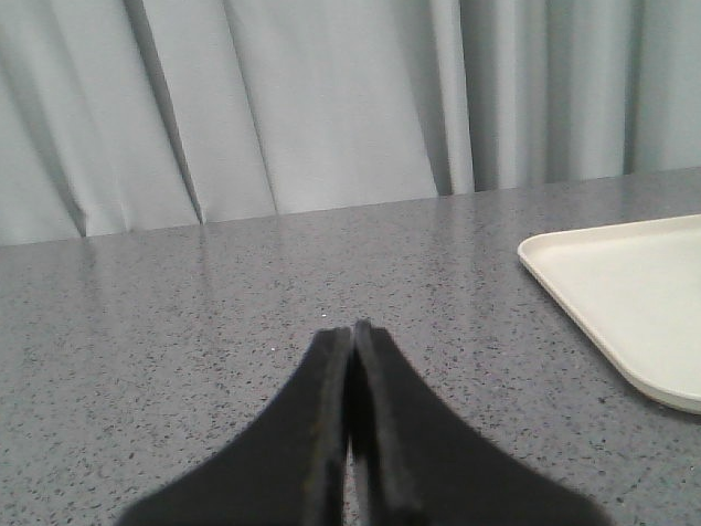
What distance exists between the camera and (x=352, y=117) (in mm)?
604

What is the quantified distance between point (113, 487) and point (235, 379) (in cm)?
8.5

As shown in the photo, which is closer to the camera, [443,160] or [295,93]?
[295,93]

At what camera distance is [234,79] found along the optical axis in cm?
57.6

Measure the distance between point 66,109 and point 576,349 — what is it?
56.8 centimetres

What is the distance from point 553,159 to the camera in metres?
0.659

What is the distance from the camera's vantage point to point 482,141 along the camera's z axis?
2.107ft

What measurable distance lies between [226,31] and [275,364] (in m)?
0.392

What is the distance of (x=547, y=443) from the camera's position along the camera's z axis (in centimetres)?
23.7

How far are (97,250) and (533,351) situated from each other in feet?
1.540

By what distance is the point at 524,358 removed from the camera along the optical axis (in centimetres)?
29.8

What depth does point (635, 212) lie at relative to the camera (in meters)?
0.498

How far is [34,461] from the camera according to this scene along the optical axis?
0.268 m

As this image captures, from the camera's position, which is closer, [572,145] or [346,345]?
[346,345]

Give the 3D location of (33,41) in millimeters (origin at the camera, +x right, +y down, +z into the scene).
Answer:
(-336, -235, 569)

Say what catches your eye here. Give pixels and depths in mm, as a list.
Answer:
- table (218,318): 393 mm

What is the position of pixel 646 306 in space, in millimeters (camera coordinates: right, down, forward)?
(179, 26, 331)

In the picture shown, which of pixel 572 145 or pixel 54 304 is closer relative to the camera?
pixel 54 304
